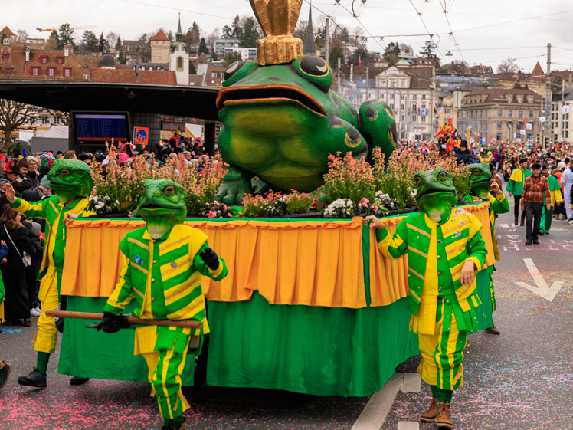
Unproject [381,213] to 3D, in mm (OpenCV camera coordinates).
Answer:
(782, -13, 6147)

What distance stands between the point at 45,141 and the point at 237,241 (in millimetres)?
31049

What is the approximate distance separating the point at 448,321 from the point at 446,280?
1.01 feet

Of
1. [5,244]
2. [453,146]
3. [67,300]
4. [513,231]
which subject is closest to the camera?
[67,300]

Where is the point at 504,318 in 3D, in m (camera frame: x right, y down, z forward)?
(2.77, 1.32, 9.48)

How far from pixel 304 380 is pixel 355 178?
1706 millimetres

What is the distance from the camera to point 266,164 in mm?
7218

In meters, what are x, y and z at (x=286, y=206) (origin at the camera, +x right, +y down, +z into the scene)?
(0.00, -0.07, 6.35)

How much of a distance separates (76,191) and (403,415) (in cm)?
344

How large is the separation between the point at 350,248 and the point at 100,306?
2258 mm

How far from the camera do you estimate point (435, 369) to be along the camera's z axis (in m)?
5.64

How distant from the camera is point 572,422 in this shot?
563 centimetres

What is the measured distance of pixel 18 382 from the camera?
259 inches

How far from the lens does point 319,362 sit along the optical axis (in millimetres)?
5822

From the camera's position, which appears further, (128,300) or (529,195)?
(529,195)

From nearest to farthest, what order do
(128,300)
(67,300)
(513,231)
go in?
(128,300), (67,300), (513,231)

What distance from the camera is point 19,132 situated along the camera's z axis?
47.6 m

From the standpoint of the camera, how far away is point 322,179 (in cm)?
742

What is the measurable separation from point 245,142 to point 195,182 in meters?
0.60

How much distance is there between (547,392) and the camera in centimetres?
641

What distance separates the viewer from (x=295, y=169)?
23.7ft

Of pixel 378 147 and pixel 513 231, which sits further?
pixel 513 231

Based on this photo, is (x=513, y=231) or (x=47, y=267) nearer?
(x=47, y=267)
